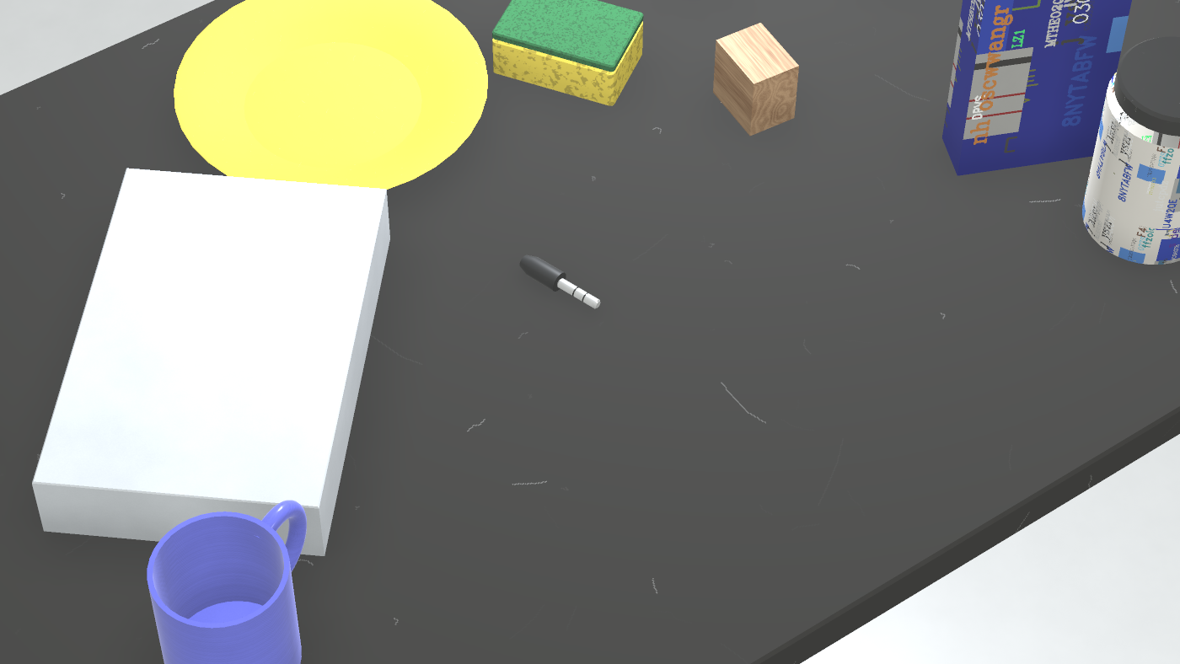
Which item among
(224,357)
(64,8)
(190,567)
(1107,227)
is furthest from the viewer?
(64,8)

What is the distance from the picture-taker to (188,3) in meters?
2.964

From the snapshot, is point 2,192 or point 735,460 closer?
point 735,460

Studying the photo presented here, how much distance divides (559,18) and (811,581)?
44.8cm

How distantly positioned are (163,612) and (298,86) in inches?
18.79

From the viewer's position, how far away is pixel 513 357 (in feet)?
5.339

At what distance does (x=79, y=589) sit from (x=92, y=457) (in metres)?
0.075

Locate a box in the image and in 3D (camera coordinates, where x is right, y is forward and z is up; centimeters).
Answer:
[216, 356], at (-21.7, 156.6, -1.4)

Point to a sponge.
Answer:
(569, 46)

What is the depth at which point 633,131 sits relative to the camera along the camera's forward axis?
1.752 meters

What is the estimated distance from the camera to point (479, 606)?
1510 mm

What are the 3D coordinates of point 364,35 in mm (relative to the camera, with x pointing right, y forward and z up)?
(-150, 1799, 198)

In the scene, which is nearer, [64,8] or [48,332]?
[48,332]

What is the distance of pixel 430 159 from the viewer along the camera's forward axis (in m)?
1.708

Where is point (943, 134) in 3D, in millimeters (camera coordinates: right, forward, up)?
(228, 1744, 128)

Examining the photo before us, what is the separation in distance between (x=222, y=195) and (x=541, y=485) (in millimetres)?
275

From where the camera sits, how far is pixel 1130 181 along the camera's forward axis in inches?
64.03

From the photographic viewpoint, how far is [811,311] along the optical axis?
5.422 ft

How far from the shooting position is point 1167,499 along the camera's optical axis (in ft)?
8.304
